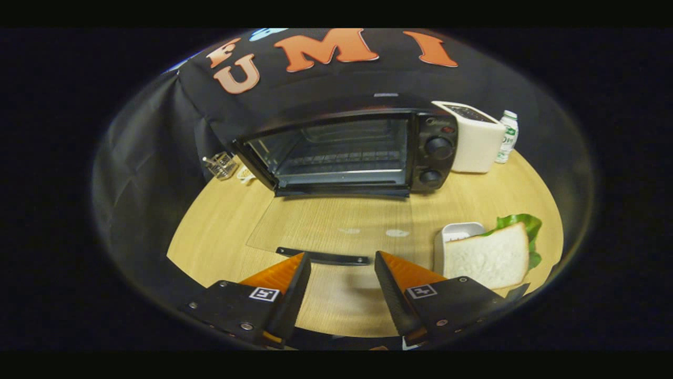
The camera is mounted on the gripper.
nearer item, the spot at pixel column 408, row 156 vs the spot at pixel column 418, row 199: The spot at pixel column 408, row 156
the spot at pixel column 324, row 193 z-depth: 0.345 m
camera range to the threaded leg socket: Can't see any threaded leg socket
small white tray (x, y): column 458, row 232
